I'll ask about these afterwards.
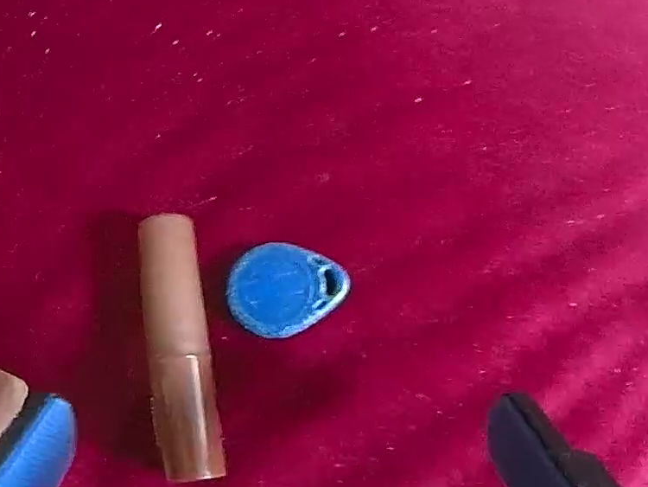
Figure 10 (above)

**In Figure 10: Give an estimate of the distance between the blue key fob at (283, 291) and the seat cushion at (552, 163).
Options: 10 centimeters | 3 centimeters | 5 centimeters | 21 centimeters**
10 centimeters

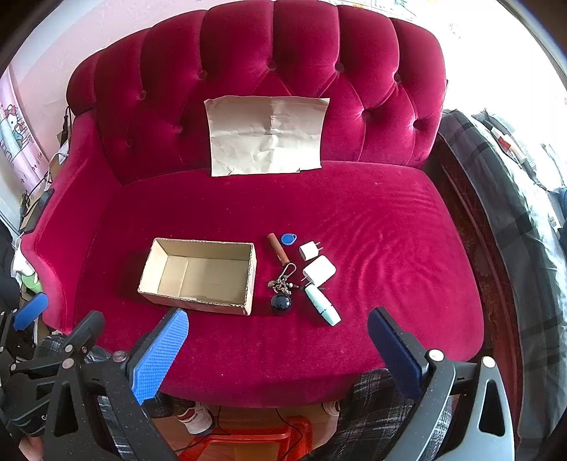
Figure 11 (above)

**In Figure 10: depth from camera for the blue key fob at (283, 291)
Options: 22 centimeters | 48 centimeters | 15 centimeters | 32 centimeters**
15 centimeters

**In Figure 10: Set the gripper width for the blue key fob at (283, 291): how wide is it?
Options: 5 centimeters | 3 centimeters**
3 centimeters

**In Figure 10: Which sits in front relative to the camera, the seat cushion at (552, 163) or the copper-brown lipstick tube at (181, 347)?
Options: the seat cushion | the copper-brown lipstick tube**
the copper-brown lipstick tube

